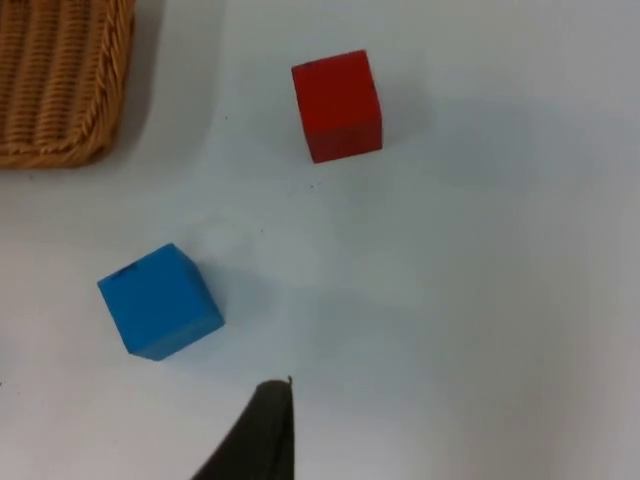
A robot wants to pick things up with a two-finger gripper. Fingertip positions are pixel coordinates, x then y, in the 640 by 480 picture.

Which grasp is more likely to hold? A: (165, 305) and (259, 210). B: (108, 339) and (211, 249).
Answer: B

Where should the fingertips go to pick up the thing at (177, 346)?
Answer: [[117, 336], [220, 279]]

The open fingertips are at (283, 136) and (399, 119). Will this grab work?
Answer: Yes

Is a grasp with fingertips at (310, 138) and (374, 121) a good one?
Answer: No

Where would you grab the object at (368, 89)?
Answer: [[286, 127], [391, 103]]

